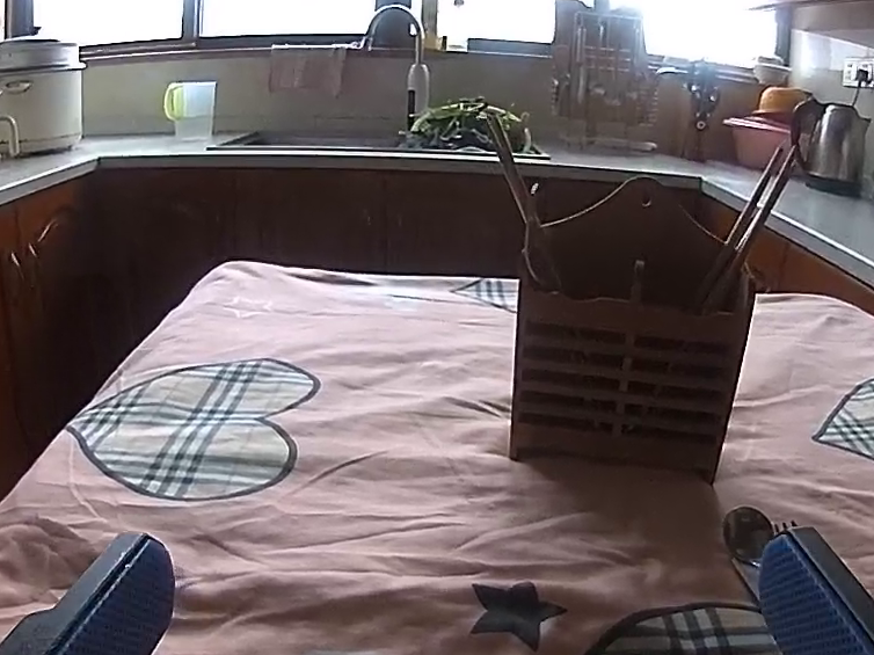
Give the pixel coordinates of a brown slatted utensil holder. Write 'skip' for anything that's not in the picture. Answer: (x=628, y=366)
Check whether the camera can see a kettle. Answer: Yes
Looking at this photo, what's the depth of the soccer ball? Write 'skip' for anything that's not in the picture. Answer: skip
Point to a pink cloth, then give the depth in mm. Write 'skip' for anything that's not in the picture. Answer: (x=377, y=495), 414 mm
